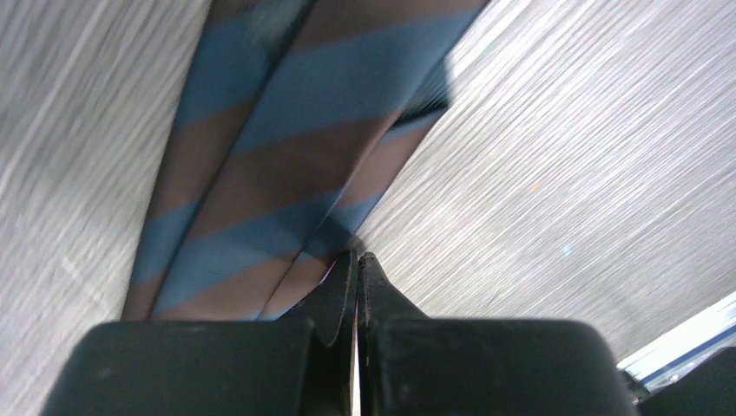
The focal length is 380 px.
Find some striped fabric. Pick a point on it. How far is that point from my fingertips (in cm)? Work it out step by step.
Where the fingertips would meet: at (355, 258), depth: about 14.9 cm
Striped fabric: at (312, 104), depth: about 10.5 cm
Ahead = object depth - fingertip depth = 10.5 - 14.9 = -4.4 cm
Right of the fingertips: about -1.1 cm
Down from the fingertips: about -4.8 cm
Total distance = sqrt(ahead^2 + right^2 + down^2) = sqrt((-4.4)^2 + (-1.1)^2 + (-4.8)^2) = 6.6 cm
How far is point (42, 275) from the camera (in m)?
0.12
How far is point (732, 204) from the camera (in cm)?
20.3
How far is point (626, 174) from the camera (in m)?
0.16
